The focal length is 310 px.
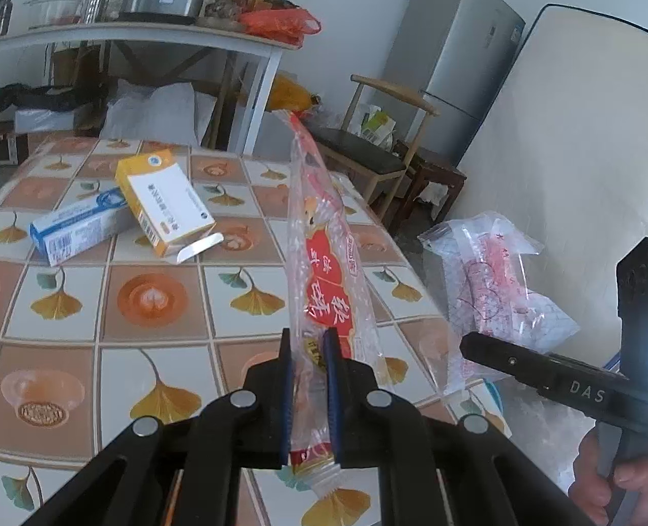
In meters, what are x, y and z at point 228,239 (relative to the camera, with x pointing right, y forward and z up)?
(-0.110, 0.351, 0.027)

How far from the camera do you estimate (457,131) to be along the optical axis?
5.690 ft

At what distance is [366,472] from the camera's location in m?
0.19

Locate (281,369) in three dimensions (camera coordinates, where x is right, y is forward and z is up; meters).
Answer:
(-0.013, 0.090, -0.032)

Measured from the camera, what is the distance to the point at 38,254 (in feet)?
0.72

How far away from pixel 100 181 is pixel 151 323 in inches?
10.89

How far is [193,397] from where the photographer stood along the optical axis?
19.5 centimetres

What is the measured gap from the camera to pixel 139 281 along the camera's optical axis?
0.837ft

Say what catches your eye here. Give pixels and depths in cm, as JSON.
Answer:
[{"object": "tiled bench", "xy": [66, 289], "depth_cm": 21.2}]

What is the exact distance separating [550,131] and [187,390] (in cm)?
175.6

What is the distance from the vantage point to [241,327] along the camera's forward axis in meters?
0.26

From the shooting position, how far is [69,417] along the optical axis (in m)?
0.14

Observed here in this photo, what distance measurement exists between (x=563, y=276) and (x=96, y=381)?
1533mm

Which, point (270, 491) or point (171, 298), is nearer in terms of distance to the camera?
point (270, 491)

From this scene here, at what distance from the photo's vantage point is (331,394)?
0.08m

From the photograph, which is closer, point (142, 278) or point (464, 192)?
point (142, 278)

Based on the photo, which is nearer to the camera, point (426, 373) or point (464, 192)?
point (426, 373)

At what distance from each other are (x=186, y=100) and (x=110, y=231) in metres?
1.22
